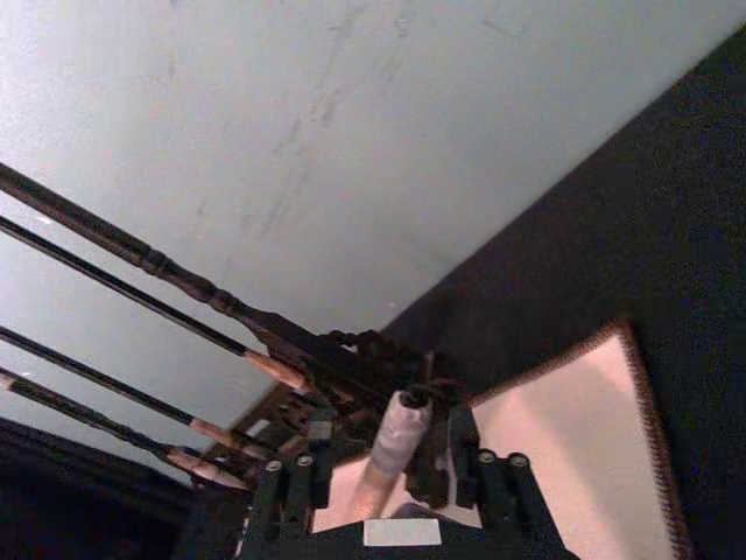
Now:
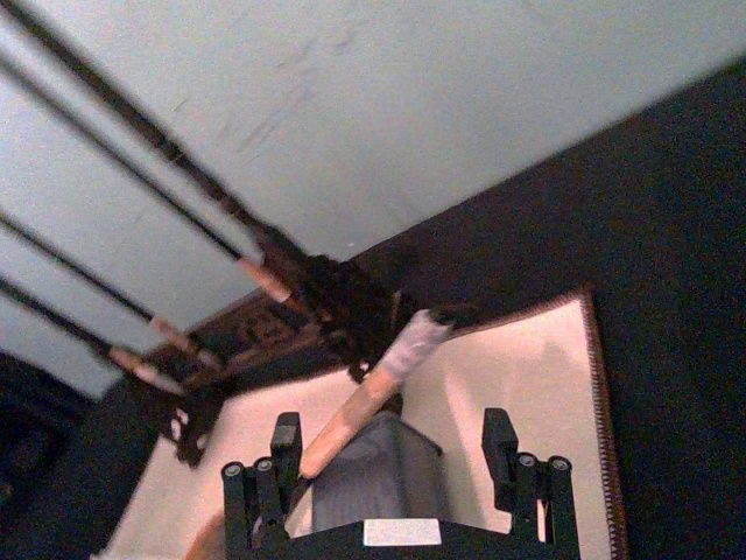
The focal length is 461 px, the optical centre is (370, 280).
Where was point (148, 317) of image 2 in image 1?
[189, 420]
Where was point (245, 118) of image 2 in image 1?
[258, 206]
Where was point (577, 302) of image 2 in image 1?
[616, 338]
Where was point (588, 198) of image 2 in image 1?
[614, 212]
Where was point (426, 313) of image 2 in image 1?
[398, 396]
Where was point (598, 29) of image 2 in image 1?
[580, 31]
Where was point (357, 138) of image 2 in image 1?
[365, 201]
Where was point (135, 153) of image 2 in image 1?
[174, 259]
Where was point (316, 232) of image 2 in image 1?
[353, 299]
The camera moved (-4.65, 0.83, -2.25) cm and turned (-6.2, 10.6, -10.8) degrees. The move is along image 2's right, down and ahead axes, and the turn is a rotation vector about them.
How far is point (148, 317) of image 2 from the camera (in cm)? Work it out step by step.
Match in image 1: (189, 420)
Lens distortion: small
Corrected for the turn = (189, 420) rotated by (6.2, -10.6, 10.8) degrees = (67, 331)
Parallax in x = 67 - 148 = -81 px
Pixels from centre = 67 - 370 = -303 px
Depth = (focal length · move right - pixels from centre · move ahead) / parallax = (461 · (-4.65) - (-303) · (-2.25)) / (-81) = (-2143.65 - 681.75) / (-81) = -2825.4 / (-81) = 34.9 cm
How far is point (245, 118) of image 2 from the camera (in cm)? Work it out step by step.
Match in image 1: (258, 206)
Lens distortion: small
Corrected for the turn = (258, 206) rotated by (6.2, -10.6, 10.8) degrees = (181, 117)
Parallax in x = 181 - 245 = -64 px
Pixels from centre = 181 - 370 = -189 px
Depth = (focal length · move right - pixels from centre · move ahead) / parallax = (461 · (-4.65) - (-189) · (-2.25)) / (-64) = (-2143.65 - 425.25) / (-64) = -2568.9 / (-64) = 40.1 cm
